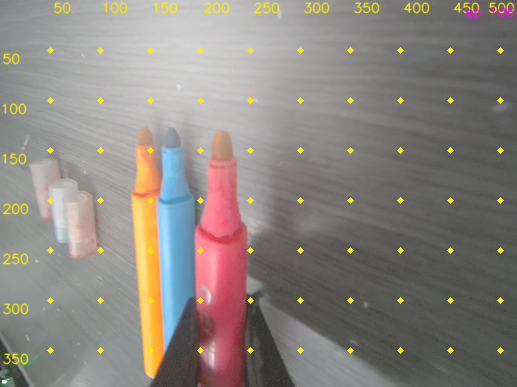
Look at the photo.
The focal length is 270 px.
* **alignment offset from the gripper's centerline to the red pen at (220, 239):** Left by 0.0cm and up by 3.8cm.
